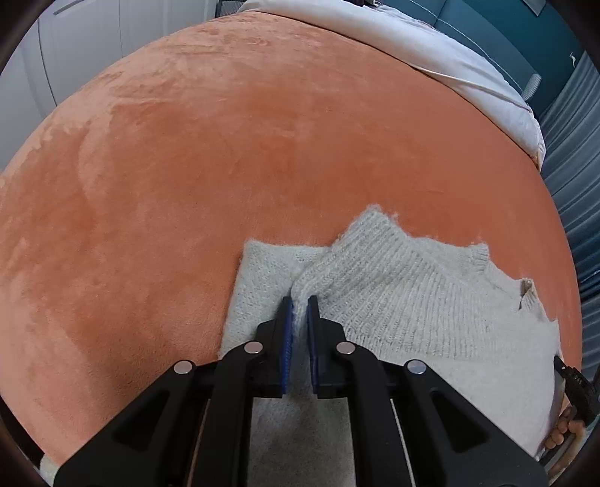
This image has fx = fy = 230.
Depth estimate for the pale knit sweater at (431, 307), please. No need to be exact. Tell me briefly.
15 cm from the camera.

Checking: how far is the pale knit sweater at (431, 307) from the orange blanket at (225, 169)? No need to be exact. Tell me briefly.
Looks like 19 cm.

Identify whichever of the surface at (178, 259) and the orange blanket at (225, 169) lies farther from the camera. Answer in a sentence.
The orange blanket at (225, 169) is further away.

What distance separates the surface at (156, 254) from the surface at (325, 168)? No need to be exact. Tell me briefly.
Looks like 15 cm.

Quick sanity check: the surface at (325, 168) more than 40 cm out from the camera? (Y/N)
N

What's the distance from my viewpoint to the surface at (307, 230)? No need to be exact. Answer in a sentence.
The depth is 16 cm.

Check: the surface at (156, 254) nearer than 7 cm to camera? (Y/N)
N

